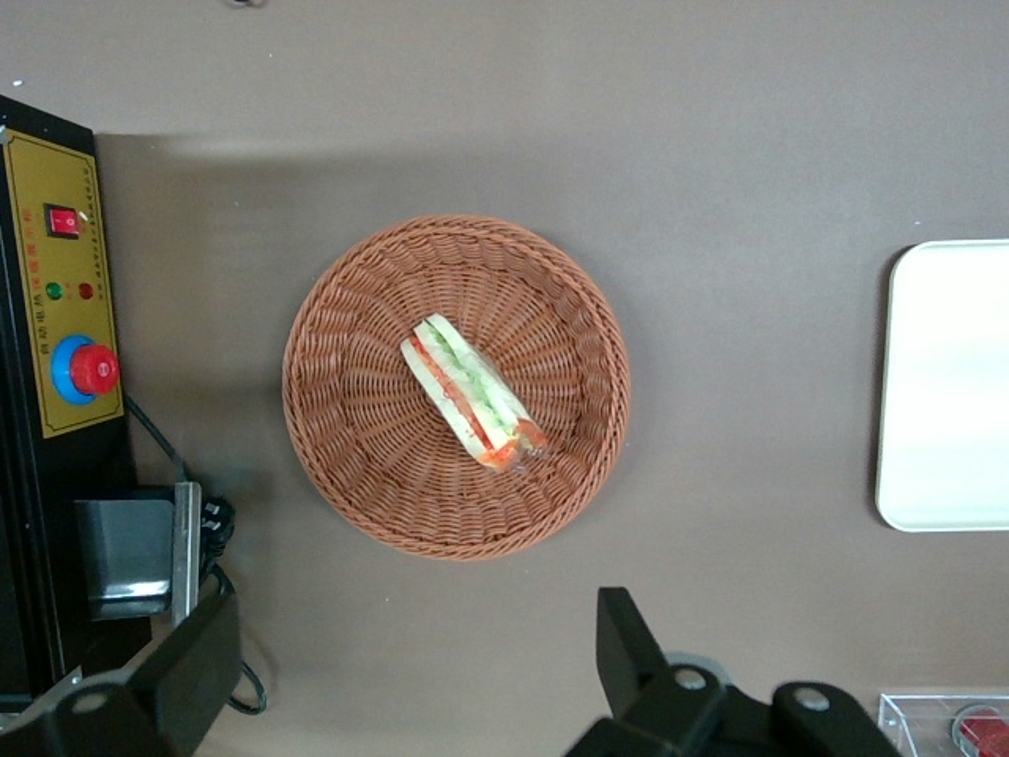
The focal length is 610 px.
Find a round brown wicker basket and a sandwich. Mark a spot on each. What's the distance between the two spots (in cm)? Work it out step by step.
Round brown wicker basket: pixel (349, 459), depth ≈ 55.5 cm
Sandwich: pixel (469, 395), depth ≈ 46.1 cm
Difference in the image plane ≈ 13.0 cm
Depth difference = 55.5 − 46.1 = 9.4 cm
Straight-line distance = √(difference in the image plane² + depth difference²) = √(13.0² + 9.4²) = 16.0 cm
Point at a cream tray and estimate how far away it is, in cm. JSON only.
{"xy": [945, 395], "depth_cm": 55.4}
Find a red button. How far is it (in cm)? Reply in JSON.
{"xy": [98, 369], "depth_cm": 50.2}
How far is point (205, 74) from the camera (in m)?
0.53
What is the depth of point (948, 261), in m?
0.54
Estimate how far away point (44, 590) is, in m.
0.47
